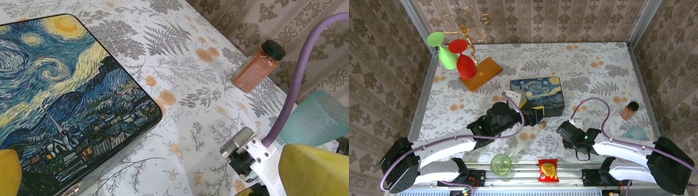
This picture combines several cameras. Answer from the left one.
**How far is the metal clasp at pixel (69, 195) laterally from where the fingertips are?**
Left by 6.0 cm.

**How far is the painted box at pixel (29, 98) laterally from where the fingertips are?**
Left by 10.2 cm.

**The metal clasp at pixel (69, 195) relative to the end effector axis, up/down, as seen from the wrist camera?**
Down by 10.4 cm.

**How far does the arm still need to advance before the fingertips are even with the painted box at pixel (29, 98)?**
11.9 cm.

